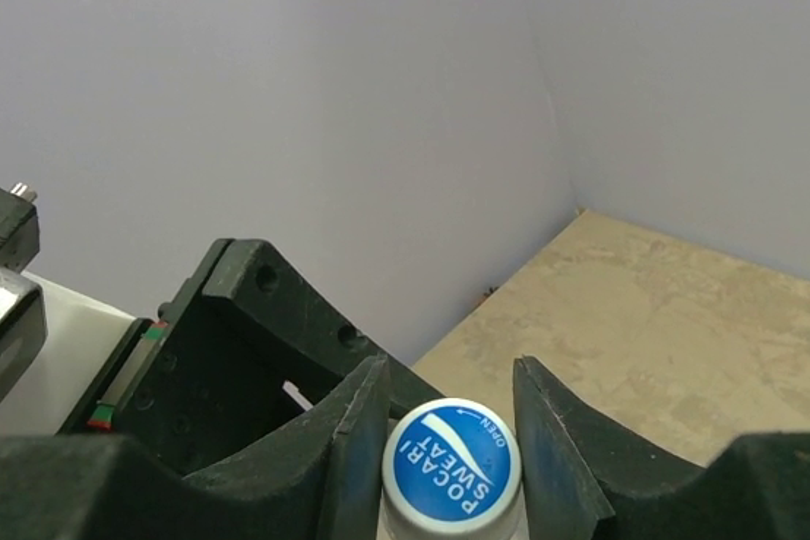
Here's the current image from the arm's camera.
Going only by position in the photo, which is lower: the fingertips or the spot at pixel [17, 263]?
The fingertips

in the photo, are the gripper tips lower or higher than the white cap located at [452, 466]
Higher

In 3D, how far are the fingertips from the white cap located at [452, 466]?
About 0.9in

